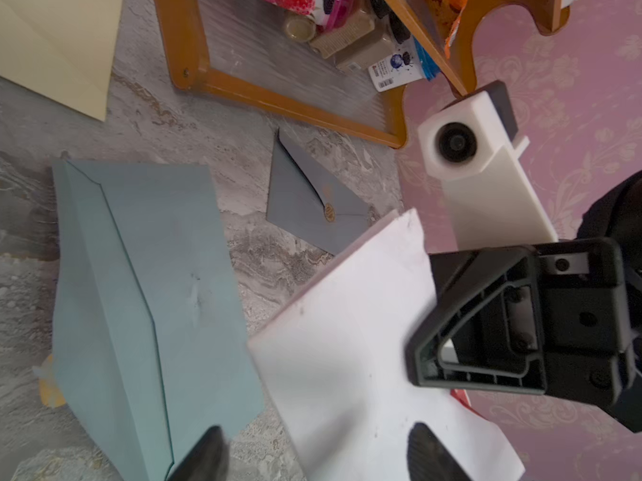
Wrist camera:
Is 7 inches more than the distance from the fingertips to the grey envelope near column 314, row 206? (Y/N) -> N.
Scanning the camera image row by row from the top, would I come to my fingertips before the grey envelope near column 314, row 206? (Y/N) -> N.
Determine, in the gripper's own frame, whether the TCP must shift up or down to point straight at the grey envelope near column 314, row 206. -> Down.
